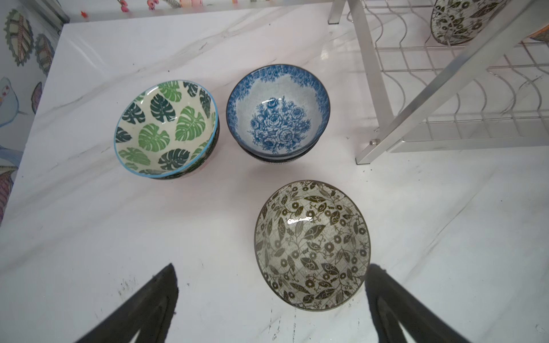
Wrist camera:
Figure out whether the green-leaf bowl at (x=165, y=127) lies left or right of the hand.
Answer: left
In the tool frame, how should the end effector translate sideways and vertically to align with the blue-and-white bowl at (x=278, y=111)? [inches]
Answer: 0.3 inches right, 1.3 inches up
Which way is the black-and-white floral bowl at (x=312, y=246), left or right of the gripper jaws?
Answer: right
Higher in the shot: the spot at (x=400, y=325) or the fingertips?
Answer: the fingertips
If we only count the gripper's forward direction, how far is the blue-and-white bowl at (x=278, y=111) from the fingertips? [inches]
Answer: approximately 8.1 inches
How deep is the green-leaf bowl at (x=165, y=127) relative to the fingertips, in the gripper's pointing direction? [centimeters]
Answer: approximately 19.5 centimeters
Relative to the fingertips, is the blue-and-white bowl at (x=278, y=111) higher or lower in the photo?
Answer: higher
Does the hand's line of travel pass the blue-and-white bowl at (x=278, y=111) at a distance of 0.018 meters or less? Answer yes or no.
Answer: no
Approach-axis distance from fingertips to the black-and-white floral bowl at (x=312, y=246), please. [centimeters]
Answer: approximately 10.2 centimeters
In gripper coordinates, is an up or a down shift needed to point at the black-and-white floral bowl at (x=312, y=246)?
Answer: down
